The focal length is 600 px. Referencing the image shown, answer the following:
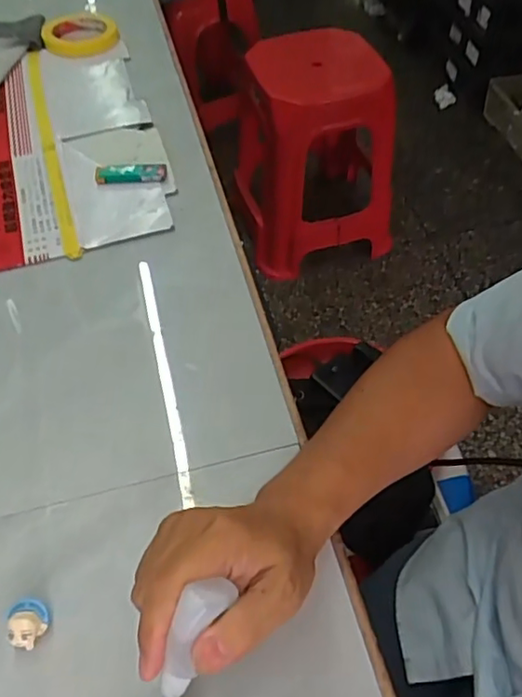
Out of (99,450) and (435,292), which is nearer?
(99,450)

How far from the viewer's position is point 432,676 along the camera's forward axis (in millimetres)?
516

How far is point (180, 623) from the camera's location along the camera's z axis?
315mm

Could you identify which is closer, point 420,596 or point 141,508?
point 141,508

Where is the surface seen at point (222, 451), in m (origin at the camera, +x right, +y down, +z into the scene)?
(-0.031, 0.083, 0.485)

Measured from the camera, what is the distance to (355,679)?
39.3cm

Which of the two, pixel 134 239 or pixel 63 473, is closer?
pixel 63 473

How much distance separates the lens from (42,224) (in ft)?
2.099

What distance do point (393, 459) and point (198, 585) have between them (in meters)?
0.195

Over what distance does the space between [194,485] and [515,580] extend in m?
0.280

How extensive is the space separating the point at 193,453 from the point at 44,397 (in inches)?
5.90

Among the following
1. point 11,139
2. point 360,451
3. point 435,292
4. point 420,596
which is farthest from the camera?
point 435,292

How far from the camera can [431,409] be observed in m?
0.464

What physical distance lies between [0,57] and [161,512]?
0.681 m

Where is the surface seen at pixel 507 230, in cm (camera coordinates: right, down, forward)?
(66.3, -31.6, 161.2)

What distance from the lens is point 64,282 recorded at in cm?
59.3

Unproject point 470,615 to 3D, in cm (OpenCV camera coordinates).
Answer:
(17.9, 22.8, 51.7)

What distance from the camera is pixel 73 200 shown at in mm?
647

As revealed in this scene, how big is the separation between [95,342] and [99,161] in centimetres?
25.9

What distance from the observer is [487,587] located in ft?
1.709

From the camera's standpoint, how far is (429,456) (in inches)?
19.14

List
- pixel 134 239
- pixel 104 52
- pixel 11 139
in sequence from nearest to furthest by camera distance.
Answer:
pixel 134 239, pixel 11 139, pixel 104 52
